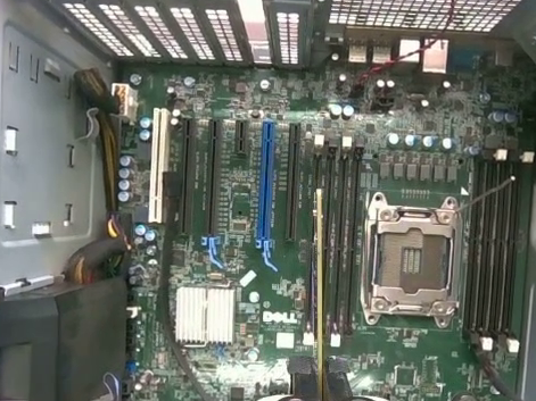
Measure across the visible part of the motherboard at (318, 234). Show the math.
Actual size ≈ 30.5 cm
Opposite edges: (133, 234), (526, 235)
Size in pixels = sqrt((526 - 133)^2 + (235 - 234)^2) = 393 px
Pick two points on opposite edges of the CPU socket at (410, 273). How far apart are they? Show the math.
Actual size ≈ 8.4 cm
Opposite edges: (408, 314), (414, 207)
Size in pixels = sqrt((414 - 408)^2 + (314 - 207)^2) = 107 px
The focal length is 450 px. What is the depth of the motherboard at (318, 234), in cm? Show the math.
Depth = focal length * actual size / size in pixels = 450 * 30.5 / 393 = 34.9 cm
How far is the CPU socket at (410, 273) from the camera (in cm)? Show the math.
Depth = focal length * actual size / size in pixels = 450 * 8.4 / 107 = 35.3 cm
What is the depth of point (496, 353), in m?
0.353
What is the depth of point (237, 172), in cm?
34.8
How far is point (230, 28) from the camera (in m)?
0.277
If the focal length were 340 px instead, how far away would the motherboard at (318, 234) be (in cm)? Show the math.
Depth = focal length * actual size / size in pixels = 340 * 30.5 / 393 = 26.4 cm
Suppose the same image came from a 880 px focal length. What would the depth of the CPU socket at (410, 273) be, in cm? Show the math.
Depth = focal length * actual size / size in pixels = 880 * 8.4 / 107 = 69.1 cm
